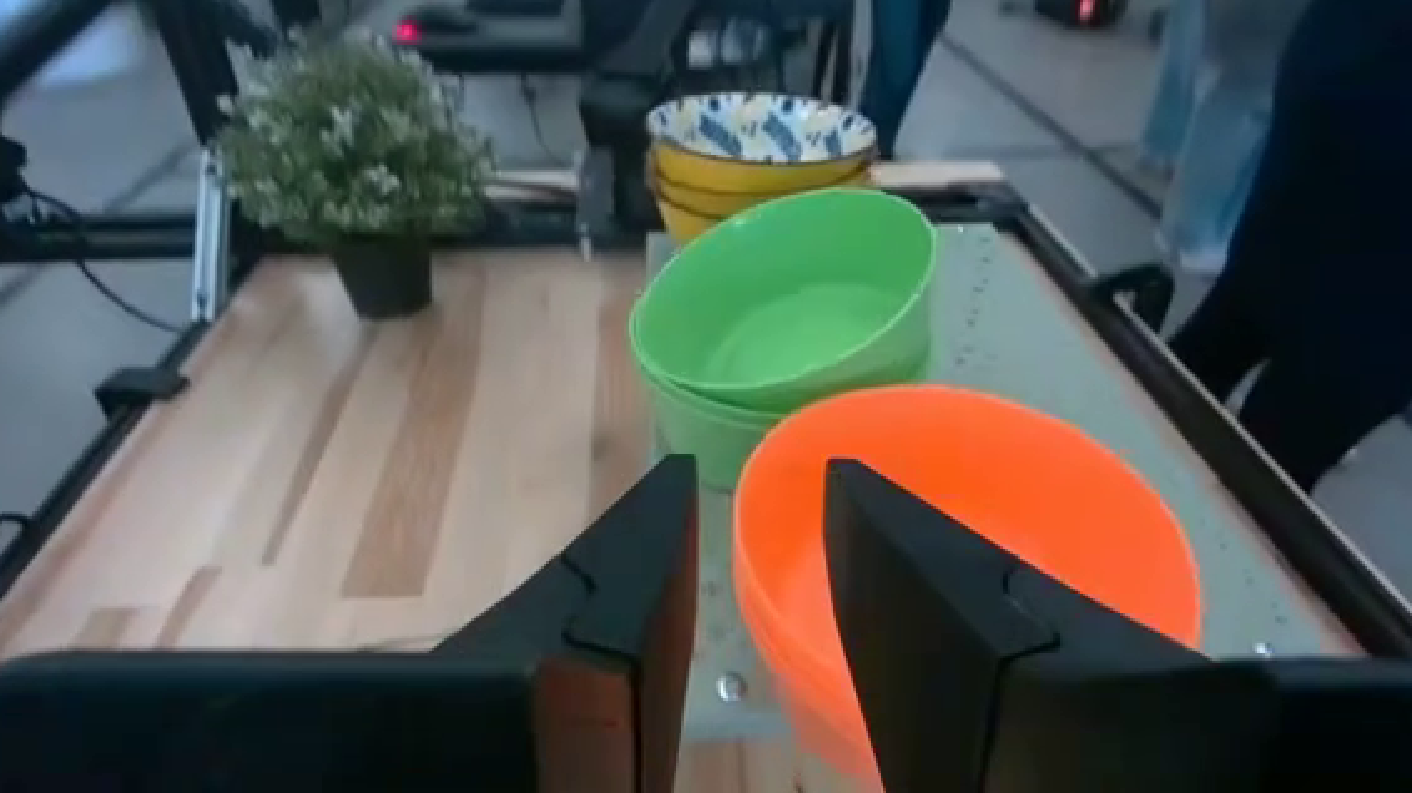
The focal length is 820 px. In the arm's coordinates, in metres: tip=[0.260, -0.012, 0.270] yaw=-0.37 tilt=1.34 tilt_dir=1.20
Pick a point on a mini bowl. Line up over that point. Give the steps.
Mini bowl: pixel (734, 128)
Going straight down, the gripper lands: below the image
Offset right in the image ≈ 0.017 m
Offset up in the image ≈ 0.382 m
Image right, in the arm's axes = (cos(yaw), sin(yaw)) = (cos(-0.37), sin(-0.37)) = (0.932, -0.362)
Image up, in the arm's axes = (-sin(yaw), cos(yaw)) = (0.362, 0.932)
Move = offset right × image right + offset up × image up = 0.017 × (0.932, -0.362) + 0.382 × (0.362, 0.932) = (0.154, 0.350) m
Target = tip + move = (0.260, -0.012) + (0.154, 0.350) = (0.414, 0.338) m
Length of the move = √(0.154² + 0.350²) = 0.382 m
Lined up already (within 0.02 m)? 0.382 ≥ 0.02, so no
